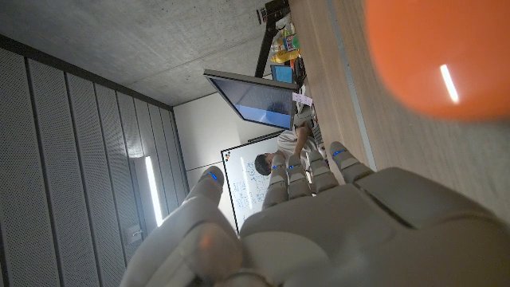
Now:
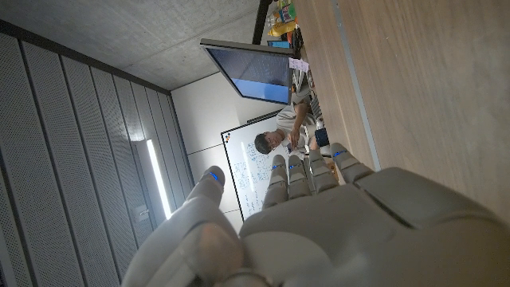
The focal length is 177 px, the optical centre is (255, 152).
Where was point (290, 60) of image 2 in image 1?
[293, 94]
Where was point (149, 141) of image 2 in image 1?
[148, 158]
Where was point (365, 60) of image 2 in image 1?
[380, 131]
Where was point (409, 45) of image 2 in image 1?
[442, 146]
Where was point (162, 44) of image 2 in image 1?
[167, 64]
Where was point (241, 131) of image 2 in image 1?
[241, 151]
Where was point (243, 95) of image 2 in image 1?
[245, 118]
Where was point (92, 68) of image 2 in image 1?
[96, 84]
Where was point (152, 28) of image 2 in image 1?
[158, 49]
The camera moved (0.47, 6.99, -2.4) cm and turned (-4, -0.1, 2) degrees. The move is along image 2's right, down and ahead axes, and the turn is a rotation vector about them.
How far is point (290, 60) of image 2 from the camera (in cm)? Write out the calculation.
Same point in image 1: (293, 94)
Lens distortion: small, but non-square pixels can throw off triangulation
Depth ~ 66.8 cm
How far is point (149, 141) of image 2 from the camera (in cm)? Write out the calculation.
Same point in image 1: (148, 158)
Lens distortion: small
With the camera's turn undone = (148, 158) rotated by (4, 0.1, -2) degrees = (149, 149)
Shift in y = 149 - 141 = 8 px, too small to triangulate
Depth ~ 175.0 cm
